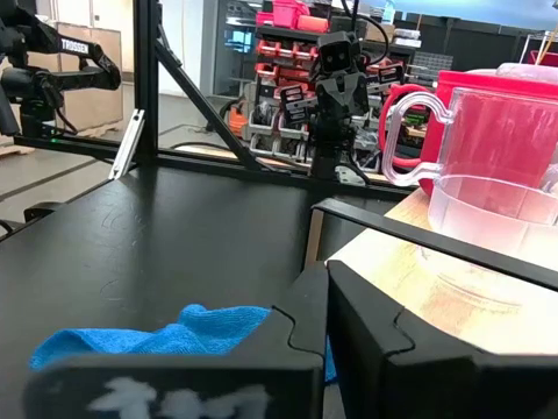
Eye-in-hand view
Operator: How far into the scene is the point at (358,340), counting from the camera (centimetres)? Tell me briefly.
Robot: The point at (358,340) lies at roughly 7.1 centimetres from the camera.
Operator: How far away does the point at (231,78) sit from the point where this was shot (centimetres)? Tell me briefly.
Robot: Seen from the camera, the point at (231,78) lies at a depth of 463.2 centimetres.
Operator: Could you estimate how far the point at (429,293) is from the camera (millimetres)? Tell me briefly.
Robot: From the viewpoint of this photo, the point at (429,293) is 163 millimetres away.
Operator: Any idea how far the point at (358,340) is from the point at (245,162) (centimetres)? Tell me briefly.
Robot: The distance of the point at (358,340) from the point at (245,162) is about 68.3 centimetres.
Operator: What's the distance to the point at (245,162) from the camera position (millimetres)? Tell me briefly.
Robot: The point at (245,162) lies at roughly 739 millimetres from the camera.
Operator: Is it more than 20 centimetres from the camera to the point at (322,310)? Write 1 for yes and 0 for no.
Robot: 0
